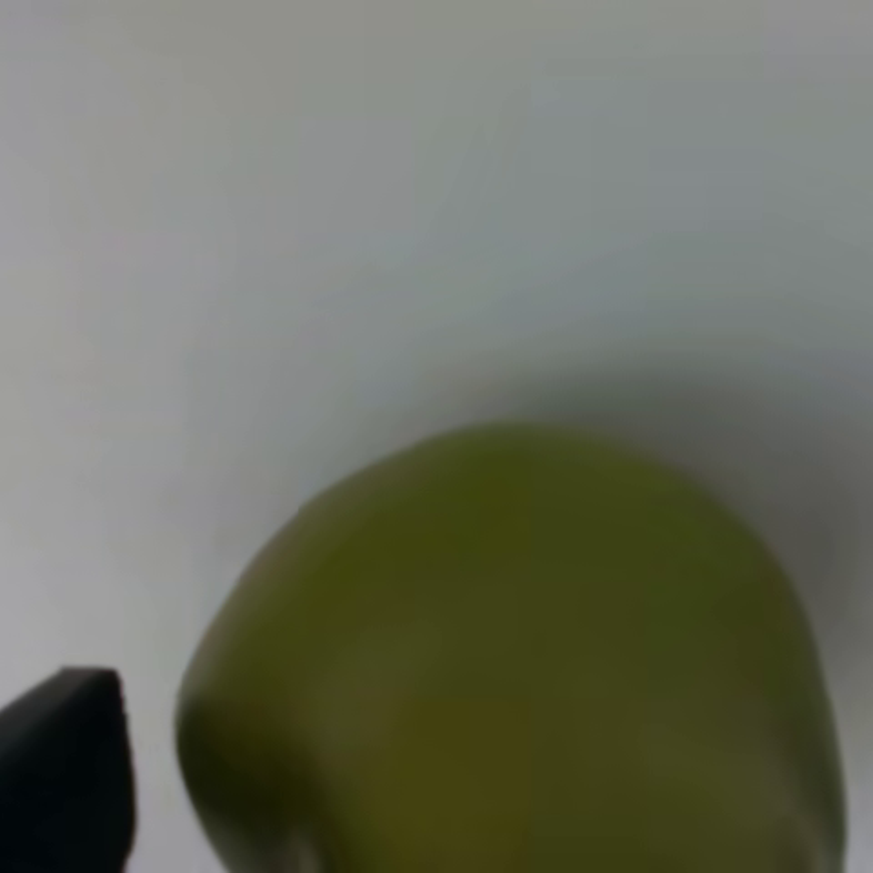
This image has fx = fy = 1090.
Input: What tool-frame translation puts the tip on the pear?
Output: left 6 millimeters, up 14 millimeters and back 8 millimeters
